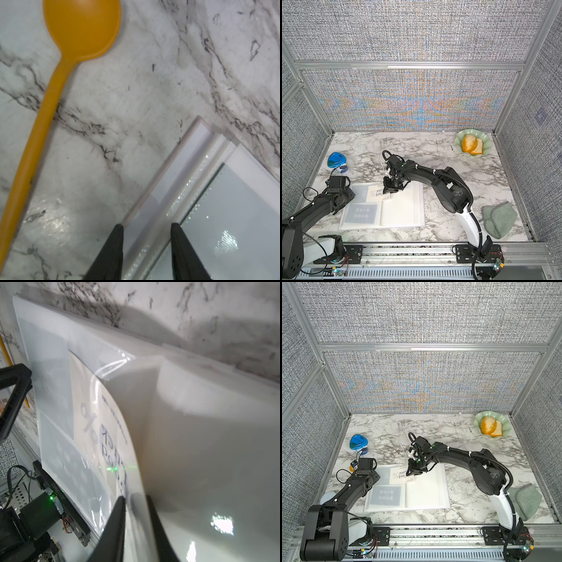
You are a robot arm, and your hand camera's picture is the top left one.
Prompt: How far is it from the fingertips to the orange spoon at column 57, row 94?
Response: roughly 8.8 cm

